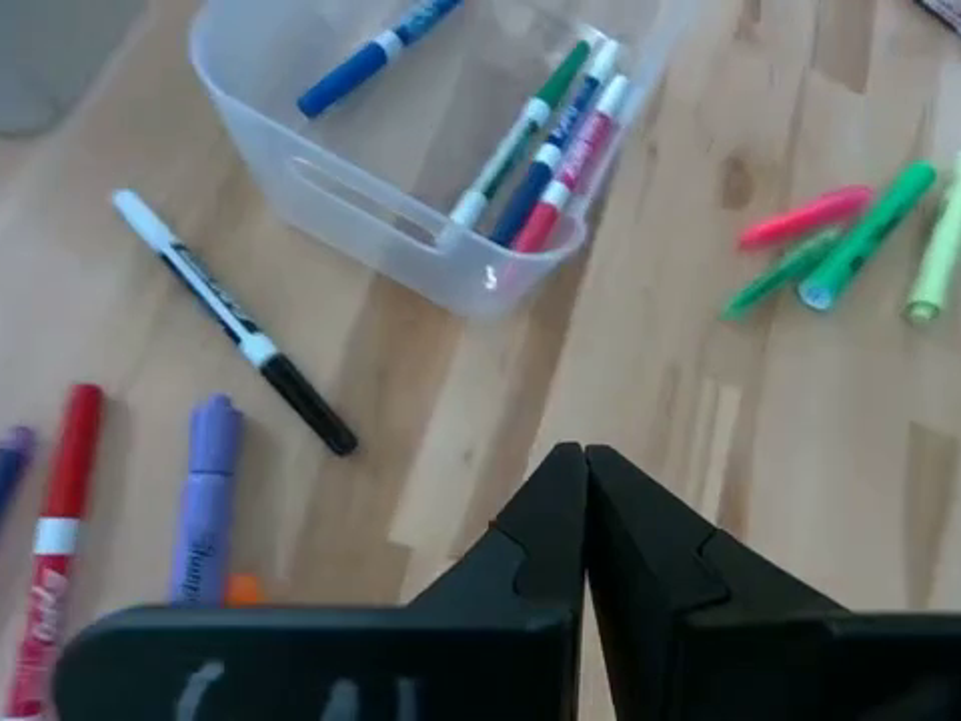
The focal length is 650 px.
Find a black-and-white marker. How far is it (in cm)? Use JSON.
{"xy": [233, 327], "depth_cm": 24.6}
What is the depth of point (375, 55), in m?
0.29
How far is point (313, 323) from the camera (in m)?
0.26
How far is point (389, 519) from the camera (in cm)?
25.0
